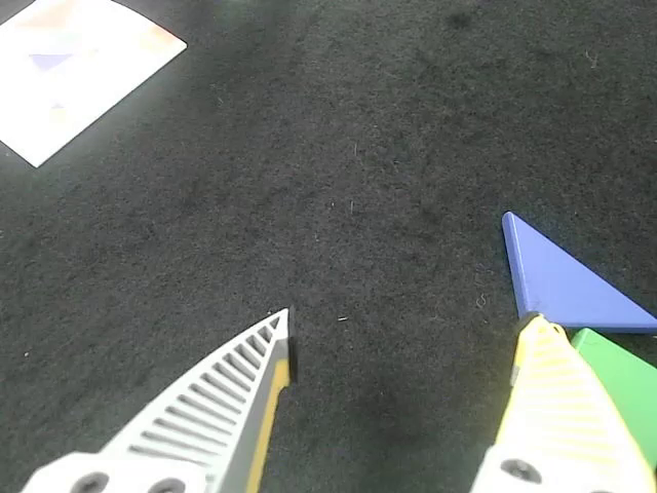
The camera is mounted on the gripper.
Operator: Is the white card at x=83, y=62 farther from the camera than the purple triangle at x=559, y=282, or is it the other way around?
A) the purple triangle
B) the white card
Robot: B) the white card
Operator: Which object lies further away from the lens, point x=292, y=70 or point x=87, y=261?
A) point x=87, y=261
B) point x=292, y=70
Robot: B) point x=292, y=70
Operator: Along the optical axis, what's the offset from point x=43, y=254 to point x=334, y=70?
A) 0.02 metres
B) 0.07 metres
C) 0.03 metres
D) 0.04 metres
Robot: D) 0.04 metres
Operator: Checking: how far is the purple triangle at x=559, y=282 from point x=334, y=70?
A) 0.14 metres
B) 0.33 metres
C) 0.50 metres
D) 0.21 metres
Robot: A) 0.14 metres
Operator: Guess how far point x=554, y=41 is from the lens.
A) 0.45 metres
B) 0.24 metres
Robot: B) 0.24 metres
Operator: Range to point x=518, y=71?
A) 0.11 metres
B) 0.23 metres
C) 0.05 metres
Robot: B) 0.23 metres
